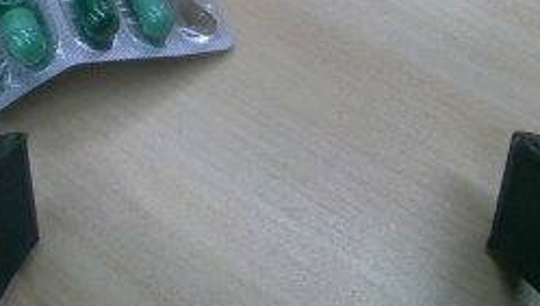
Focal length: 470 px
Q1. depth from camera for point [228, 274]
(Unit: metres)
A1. Its depth is about 0.095 m.

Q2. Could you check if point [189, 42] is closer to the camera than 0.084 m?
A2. no

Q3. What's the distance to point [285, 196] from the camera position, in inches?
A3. Point [285, 196] sits about 4.0 in away.

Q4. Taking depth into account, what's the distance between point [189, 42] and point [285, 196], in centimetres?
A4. ~4.1 cm

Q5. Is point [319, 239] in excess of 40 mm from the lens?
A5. yes

